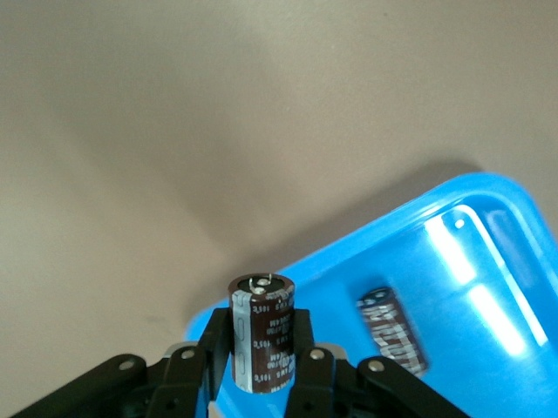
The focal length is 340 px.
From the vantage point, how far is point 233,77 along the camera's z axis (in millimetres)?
249

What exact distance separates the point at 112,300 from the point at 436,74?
315 millimetres

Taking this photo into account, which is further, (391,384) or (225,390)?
(225,390)

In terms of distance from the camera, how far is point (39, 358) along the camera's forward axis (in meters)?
0.32

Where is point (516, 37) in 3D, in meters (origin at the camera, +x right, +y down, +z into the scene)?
(0.152, -0.114, 0.218)

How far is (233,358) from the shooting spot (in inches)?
5.99

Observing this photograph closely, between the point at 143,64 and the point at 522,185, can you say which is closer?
the point at 522,185

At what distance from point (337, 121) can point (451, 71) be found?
8.2 cm

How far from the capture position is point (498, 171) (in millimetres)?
233

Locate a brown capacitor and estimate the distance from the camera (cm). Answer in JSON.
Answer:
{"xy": [261, 335], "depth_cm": 14.2}

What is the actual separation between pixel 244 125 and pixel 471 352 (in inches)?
9.55

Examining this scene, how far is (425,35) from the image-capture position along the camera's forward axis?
0.740ft

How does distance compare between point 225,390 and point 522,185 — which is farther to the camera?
point 225,390

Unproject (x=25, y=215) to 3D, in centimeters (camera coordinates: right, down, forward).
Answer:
(-22.6, 0.3, 29.6)

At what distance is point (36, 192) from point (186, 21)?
0.19m

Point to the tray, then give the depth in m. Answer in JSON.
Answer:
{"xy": [453, 348], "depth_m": 0.255}

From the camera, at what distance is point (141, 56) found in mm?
257

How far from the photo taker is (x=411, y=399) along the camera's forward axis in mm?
94

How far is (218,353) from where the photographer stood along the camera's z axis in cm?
13.3
